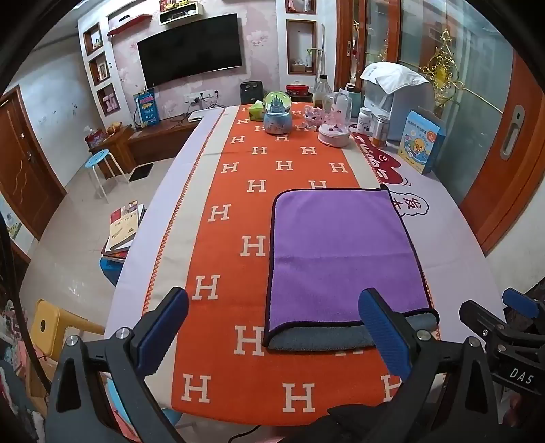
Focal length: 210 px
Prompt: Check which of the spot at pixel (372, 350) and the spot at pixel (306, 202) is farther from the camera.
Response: The spot at pixel (306, 202)

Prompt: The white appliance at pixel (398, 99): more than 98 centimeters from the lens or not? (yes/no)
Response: No

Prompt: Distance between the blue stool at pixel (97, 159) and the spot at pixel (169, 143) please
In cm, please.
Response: About 80.2 centimeters

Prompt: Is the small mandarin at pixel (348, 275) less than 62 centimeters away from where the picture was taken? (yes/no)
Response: I can't spot any small mandarin.

